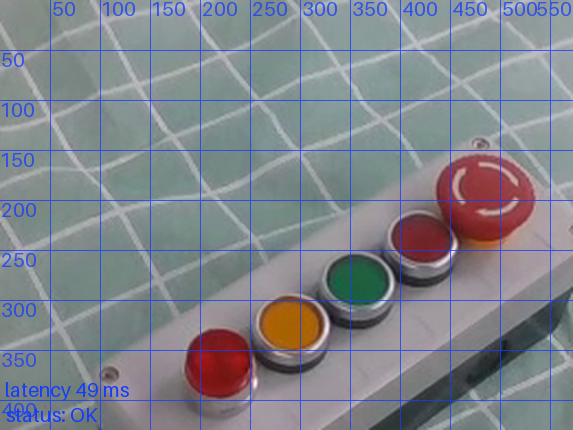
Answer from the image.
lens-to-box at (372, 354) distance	494 millimetres
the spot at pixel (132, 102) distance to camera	652 millimetres
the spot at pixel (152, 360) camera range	487 millimetres
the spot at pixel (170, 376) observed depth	483 millimetres
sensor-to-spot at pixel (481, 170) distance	528 millimetres
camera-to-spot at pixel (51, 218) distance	604 millimetres
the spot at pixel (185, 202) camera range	613 millimetres
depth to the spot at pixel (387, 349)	496 millimetres
